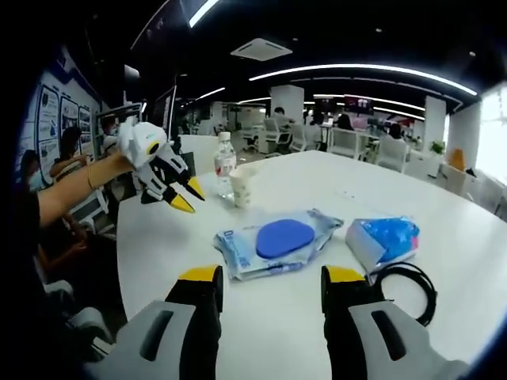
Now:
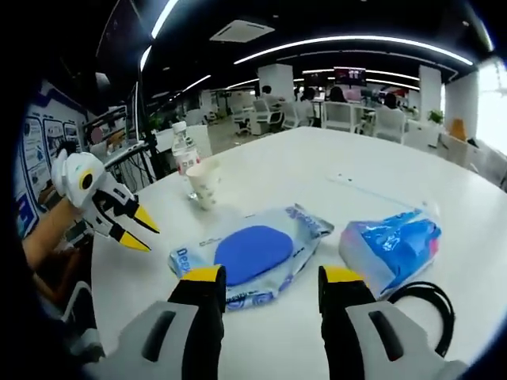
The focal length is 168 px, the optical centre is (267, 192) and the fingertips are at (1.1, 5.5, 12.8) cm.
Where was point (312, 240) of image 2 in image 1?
[329, 229]
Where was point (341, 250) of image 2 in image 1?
[347, 240]
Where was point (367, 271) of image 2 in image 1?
[366, 250]
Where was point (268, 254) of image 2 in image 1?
[297, 238]
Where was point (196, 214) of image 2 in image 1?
[229, 210]
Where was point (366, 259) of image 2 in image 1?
[365, 241]
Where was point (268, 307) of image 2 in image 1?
[299, 273]
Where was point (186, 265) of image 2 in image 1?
[232, 243]
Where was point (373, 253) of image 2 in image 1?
[370, 237]
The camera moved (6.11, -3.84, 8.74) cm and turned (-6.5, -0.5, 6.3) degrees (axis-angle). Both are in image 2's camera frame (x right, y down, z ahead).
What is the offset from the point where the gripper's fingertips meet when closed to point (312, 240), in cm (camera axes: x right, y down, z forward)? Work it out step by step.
Same point in image 1: (329, 229)
Lens distortion: small
Corrected for the turn = (329, 229) rotated by (6.5, 0.5, -6.3) degrees = (332, 203)
Parallax in y = 203 - 240 = -37 px
Pixels from centre = 203 - 192 = 11 px
Depth = (focal length * move down - pixels from centre * move ahead) / parallax = (168 * (-3.84) - 11 * 8.74) / (-37) = (-645.12 - 96.14) / (-37) = -741.26 / (-37) = 20.0 cm
Right of the camera ~ 5.6 cm
Down from the camera ~ 5.9 cm
Offset = (right, down, depth) - fingertips = (5.6, 5.9, 20.0) - (1.1, 5.5, 12.8) = (4.5, 0.4, 7.2) cm
If I closed now, would that point be between the fingertips? no
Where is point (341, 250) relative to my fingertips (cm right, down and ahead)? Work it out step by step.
Same point in image 1: (347, 240)
Lens distortion: noticeable, but triangulation still works here
Corrected for the turn = (347, 240) rotated by (6.5, 0.5, -6.3) degrees = (351, 211)
Parallax in y = 211 - 250 = -39 px
Pixels from centre = 211 - 192 = 19 px
Depth = (focal length * move down - pixels from centre * move ahead) / parallax = (168 * (-3.84) - 19 * 8.74) / (-39) = (-645.12 - 166.06) / (-39) = -811.18 / (-39) = 20.8 cm
Right of the camera ~ 10.3 cm
Down from the camera ~ 8.0 cm
Offset = (right, down, depth) - fingertips = (10.3, 8.0, 20.8) - (1.1, 5.5, 12.8) = (9.2, 2.5, 8.0) cm
If I closed now, would that point be between the fingertips? no
